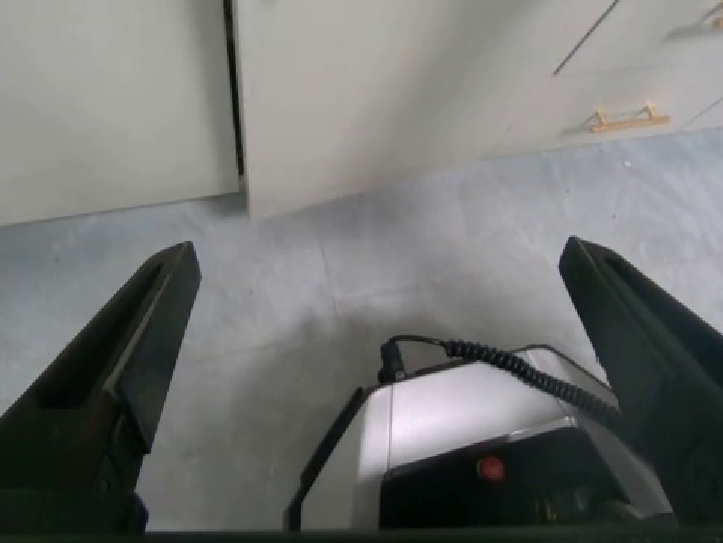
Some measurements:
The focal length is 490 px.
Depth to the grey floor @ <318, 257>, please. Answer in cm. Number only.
82.6
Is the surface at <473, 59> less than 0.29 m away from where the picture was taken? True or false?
false
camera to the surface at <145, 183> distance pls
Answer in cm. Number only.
60.7
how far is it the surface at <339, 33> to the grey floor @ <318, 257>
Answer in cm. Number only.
43.8
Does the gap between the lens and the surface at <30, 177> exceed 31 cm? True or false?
true
